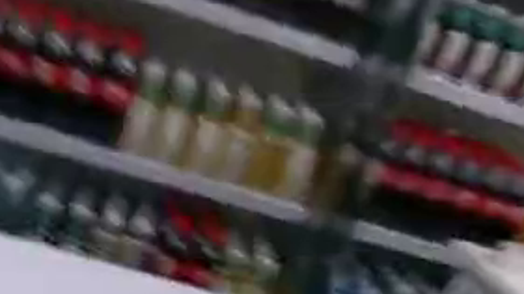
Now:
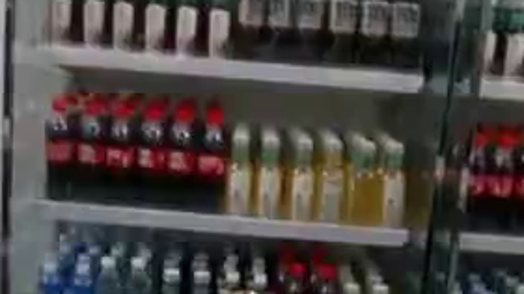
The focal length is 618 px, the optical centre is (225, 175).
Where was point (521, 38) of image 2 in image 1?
[461, 37]
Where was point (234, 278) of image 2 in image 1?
[116, 220]
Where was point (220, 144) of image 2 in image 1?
[130, 74]
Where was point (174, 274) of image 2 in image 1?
[50, 203]
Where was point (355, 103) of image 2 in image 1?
[281, 64]
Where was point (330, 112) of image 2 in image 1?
[254, 67]
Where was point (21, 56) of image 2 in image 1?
out of view
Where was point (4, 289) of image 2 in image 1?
out of view
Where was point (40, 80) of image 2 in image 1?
out of view
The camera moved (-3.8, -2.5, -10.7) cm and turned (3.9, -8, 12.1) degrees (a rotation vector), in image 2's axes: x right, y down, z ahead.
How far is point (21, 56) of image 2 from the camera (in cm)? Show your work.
In image 1: out of view, so can't triangulate
Estimated depth ≈ 131.8 cm
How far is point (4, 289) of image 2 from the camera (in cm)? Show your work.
In image 1: out of view, so can't triangulate
Estimated depth ≈ 135.7 cm
